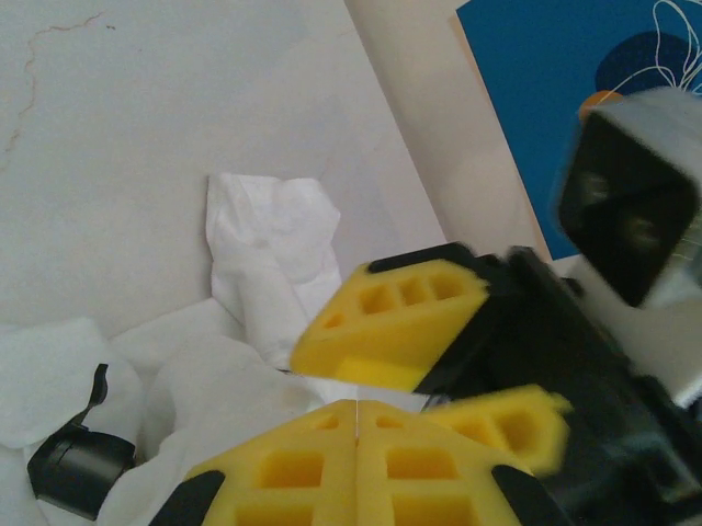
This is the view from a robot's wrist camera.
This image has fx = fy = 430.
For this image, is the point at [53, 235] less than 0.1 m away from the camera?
No.
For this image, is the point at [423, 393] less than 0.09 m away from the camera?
No.
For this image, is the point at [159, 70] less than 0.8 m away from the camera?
Yes.
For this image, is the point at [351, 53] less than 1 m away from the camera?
Yes.
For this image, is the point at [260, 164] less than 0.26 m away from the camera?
No.
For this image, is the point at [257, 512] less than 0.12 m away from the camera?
Yes.
